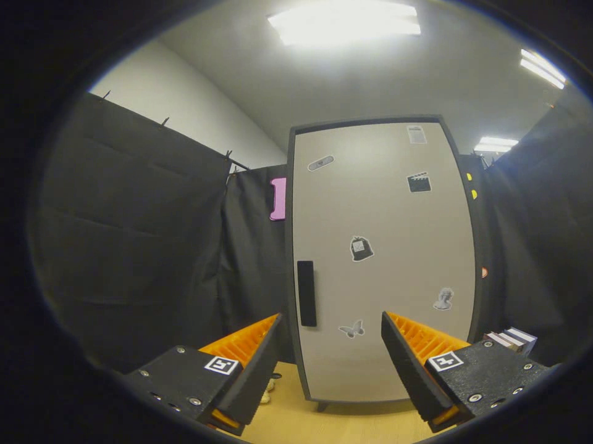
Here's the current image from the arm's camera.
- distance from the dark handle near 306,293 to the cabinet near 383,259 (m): 0.153
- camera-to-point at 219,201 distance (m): 1.470
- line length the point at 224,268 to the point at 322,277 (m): 1.066
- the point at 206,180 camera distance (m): 1.389
